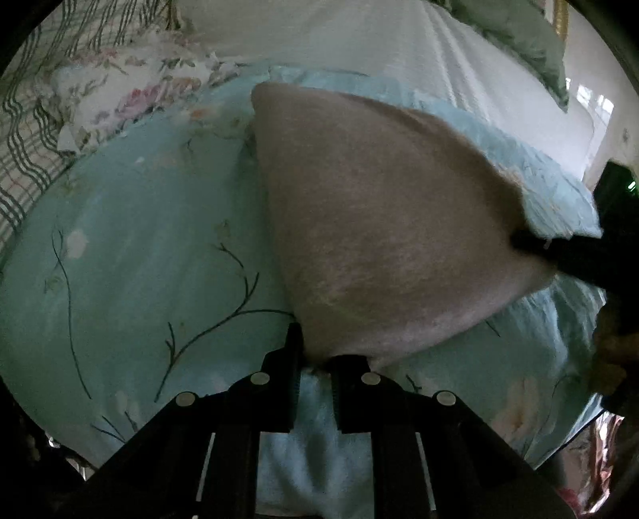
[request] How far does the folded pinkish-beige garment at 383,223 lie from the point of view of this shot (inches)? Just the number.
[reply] 5.2
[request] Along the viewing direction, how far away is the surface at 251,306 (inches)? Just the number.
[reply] 5.0
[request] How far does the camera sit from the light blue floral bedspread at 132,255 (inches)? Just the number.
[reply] 5.4
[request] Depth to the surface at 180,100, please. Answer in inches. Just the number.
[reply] 13.0
